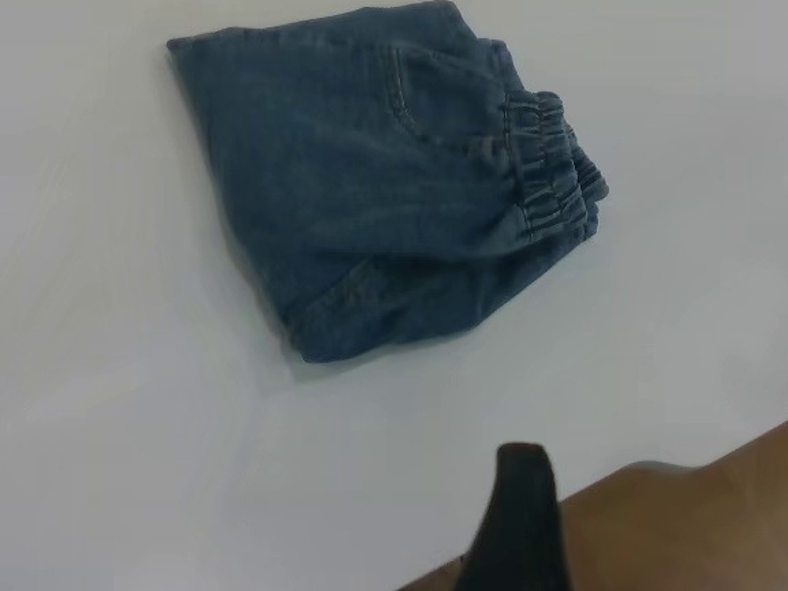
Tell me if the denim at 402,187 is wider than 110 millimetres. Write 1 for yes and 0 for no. 1
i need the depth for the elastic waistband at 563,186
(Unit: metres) It's roughly 0.563 metres from the lens.
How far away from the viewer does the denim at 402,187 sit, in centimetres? Roughly 55.3 centimetres from the viewpoint.
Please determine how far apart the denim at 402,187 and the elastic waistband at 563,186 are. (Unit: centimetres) roughly 10.8 centimetres
